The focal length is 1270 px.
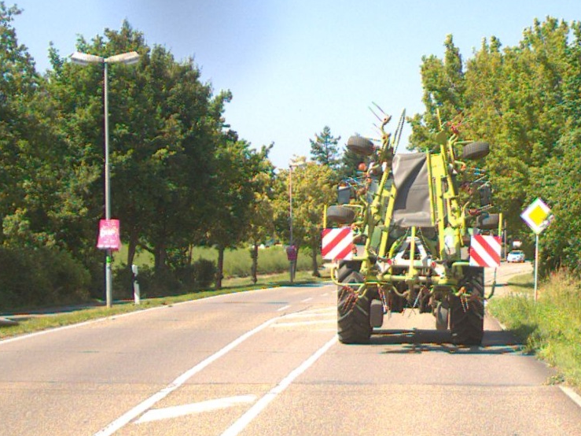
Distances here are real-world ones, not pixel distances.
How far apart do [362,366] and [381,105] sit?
4.00 metres

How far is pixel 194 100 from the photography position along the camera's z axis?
5740 cm

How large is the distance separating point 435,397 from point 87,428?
365 cm

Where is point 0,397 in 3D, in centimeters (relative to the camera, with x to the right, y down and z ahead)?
(-287, 171, 1298)

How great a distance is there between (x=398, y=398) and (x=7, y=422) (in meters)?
3.74

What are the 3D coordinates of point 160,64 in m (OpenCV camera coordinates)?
(-5.64, -6.38, 56.56)

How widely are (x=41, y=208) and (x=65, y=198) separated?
56.4 inches

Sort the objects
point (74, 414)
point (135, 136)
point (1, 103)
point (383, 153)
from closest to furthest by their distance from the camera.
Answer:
1. point (74, 414)
2. point (383, 153)
3. point (1, 103)
4. point (135, 136)

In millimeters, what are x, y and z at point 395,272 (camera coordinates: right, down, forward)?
(1606, 797, 19477)

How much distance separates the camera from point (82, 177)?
162 feet

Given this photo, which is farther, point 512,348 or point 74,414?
point 512,348

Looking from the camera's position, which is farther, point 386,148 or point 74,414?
point 386,148

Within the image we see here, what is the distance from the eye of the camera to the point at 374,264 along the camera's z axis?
17.8m

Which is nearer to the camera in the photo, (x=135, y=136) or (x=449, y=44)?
(x=135, y=136)

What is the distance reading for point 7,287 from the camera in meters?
41.2

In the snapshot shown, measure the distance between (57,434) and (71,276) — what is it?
3587cm

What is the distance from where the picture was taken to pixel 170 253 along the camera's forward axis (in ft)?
223

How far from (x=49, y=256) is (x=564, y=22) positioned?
100 ft

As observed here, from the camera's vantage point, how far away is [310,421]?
11.0 meters

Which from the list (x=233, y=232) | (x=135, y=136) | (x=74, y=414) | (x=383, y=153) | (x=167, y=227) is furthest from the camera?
(x=233, y=232)

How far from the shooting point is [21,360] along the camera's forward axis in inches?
671

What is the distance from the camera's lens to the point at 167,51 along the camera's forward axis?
56.4 m

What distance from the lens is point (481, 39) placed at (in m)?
64.5
